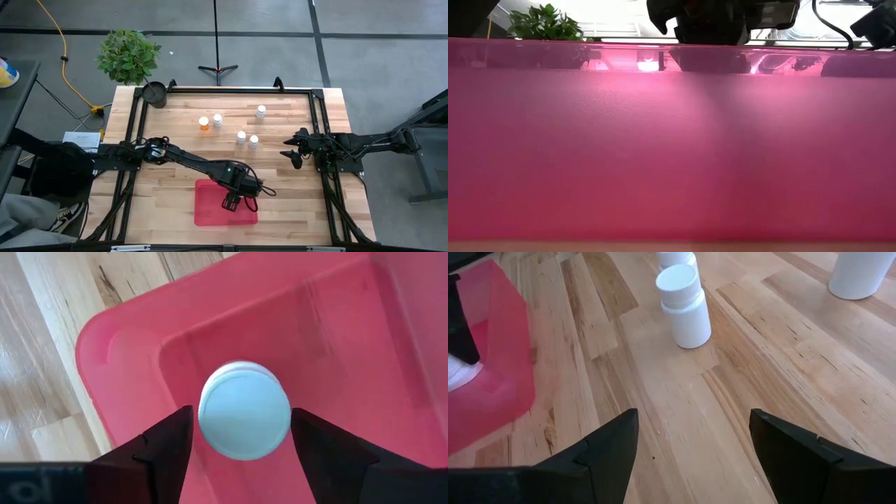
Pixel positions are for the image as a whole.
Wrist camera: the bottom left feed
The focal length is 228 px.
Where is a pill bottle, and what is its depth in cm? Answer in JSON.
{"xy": [244, 420], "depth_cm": 8.5}
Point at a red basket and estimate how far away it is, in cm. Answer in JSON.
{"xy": [126, 385], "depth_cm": 12.4}
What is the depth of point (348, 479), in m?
0.066
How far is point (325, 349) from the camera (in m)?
0.154
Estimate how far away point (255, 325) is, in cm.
15.4
